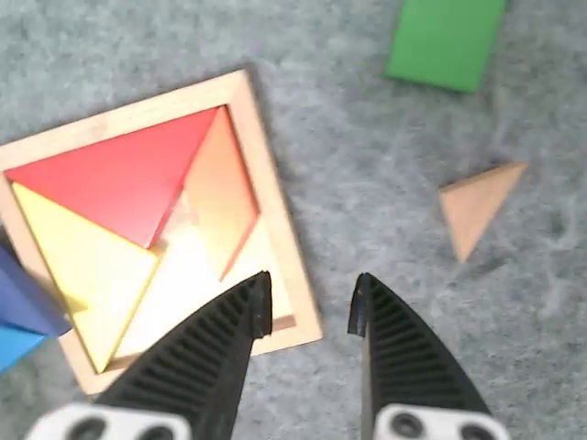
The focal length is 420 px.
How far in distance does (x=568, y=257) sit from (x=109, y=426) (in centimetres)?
19.2

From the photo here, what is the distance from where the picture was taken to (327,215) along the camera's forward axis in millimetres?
187

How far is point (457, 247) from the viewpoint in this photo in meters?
0.183

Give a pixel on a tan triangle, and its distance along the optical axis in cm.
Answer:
(478, 205), 17.3 cm

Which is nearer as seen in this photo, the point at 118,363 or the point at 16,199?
the point at 16,199

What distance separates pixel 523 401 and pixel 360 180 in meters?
0.138

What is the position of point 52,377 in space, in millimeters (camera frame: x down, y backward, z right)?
(86, -221, -125)

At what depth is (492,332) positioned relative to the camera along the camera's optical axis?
0.196 metres

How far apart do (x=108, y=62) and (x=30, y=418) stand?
197mm

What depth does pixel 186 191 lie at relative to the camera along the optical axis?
0.179 meters

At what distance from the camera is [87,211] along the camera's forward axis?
18.4 cm

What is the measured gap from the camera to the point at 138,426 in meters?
0.070

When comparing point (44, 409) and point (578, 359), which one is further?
point (44, 409)

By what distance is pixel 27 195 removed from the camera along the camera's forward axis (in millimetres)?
184

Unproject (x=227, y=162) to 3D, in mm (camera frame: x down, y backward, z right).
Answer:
(-22, -173, -26)

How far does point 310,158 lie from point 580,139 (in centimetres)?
11.1

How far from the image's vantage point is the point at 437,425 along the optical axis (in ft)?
0.235
